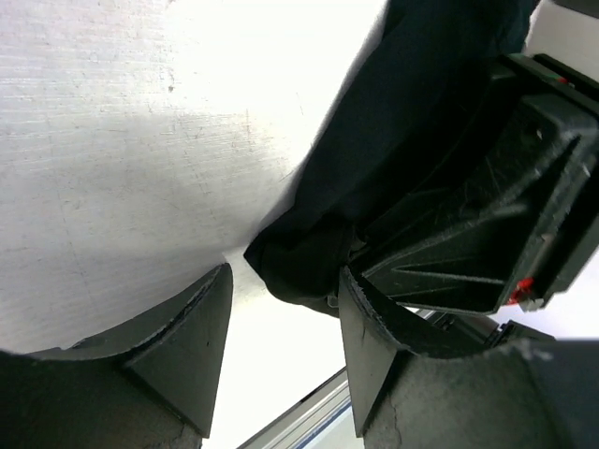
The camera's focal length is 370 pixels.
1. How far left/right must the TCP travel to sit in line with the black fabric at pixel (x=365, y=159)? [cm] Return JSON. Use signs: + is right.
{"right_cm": 3.2}
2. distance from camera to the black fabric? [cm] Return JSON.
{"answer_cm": 15.2}
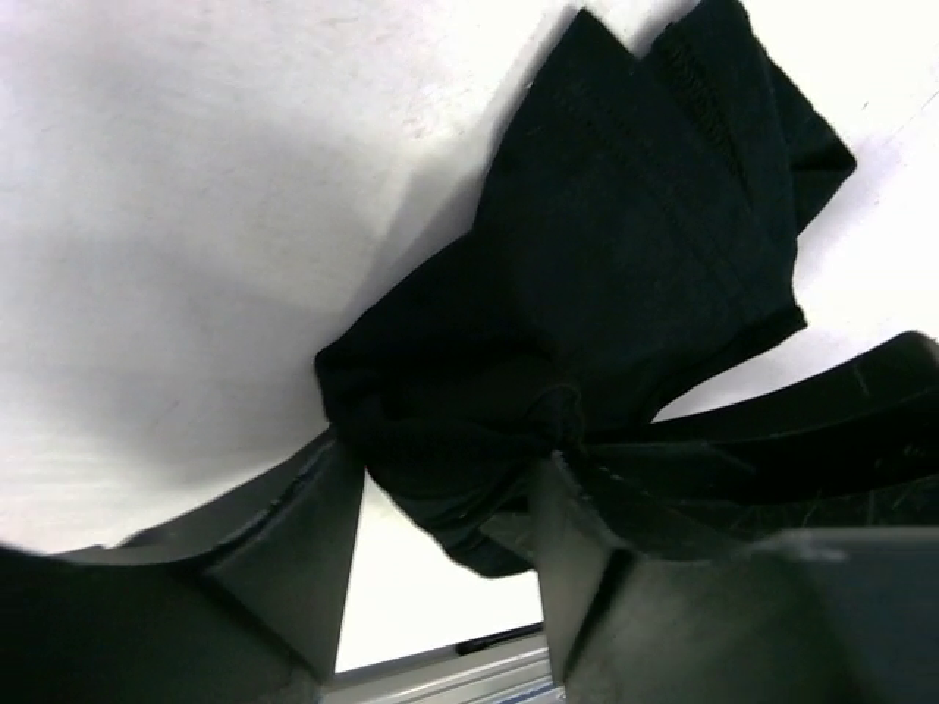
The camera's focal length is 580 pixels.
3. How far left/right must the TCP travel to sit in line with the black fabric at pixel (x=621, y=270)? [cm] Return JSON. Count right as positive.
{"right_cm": 4.4}
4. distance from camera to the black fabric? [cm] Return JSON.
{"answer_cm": 14.7}
